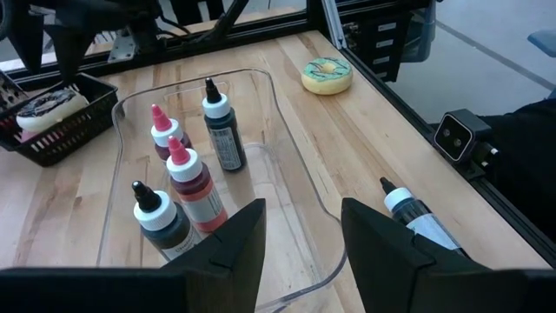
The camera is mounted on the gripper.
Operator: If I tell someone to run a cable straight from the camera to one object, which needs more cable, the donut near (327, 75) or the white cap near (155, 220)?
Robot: the donut
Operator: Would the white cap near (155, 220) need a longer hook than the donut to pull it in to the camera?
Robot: no
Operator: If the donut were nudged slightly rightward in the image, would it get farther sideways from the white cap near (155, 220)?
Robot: yes
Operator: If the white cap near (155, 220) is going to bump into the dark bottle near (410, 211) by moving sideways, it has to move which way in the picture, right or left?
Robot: right
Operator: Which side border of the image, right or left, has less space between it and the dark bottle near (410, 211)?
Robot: right
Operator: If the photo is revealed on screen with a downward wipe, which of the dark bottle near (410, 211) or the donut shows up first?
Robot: the donut
